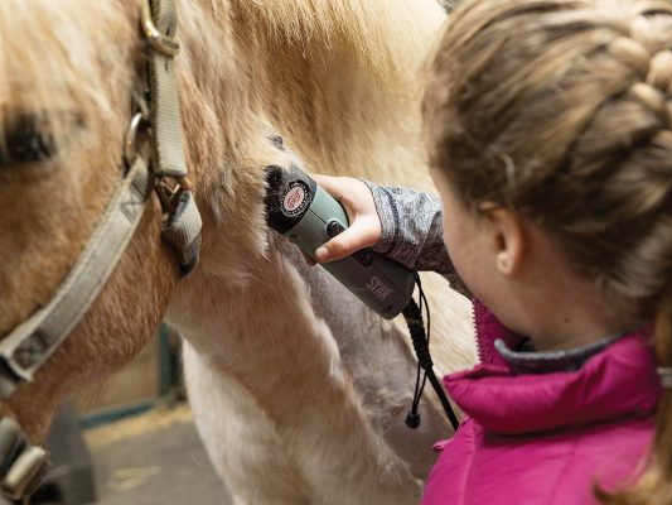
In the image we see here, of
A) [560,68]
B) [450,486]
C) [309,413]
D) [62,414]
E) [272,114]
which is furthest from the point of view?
[62,414]

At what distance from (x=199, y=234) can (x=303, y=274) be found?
0.23 metres

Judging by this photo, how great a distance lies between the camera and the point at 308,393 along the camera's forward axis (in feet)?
3.69

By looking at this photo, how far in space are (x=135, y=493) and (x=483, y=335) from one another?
78.9 inches

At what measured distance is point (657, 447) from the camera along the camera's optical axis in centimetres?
66

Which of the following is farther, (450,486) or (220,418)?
(220,418)

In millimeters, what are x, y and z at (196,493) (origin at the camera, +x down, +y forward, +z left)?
(699, 2629, 407)

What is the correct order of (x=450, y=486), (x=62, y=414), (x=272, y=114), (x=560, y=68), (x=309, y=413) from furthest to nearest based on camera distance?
(x=62, y=414), (x=309, y=413), (x=272, y=114), (x=450, y=486), (x=560, y=68)

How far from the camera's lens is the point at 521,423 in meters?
0.73

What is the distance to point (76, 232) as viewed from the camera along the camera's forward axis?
0.73 metres

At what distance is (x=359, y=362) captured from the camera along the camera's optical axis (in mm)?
1146

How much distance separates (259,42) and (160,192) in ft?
0.71

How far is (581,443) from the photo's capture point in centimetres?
71

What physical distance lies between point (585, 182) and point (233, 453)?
77 centimetres

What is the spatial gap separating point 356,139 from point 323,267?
18cm

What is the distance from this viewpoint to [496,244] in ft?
2.38

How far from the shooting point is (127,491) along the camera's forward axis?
105 inches

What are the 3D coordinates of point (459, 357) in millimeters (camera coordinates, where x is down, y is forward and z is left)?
(139, 1198, -163)

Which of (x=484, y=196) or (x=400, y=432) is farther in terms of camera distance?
(x=400, y=432)

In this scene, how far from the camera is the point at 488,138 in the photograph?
690 mm

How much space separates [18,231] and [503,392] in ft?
1.33

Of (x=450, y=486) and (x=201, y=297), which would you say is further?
(x=201, y=297)

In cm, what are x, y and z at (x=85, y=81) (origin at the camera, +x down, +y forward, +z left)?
(-13, 71, 20)
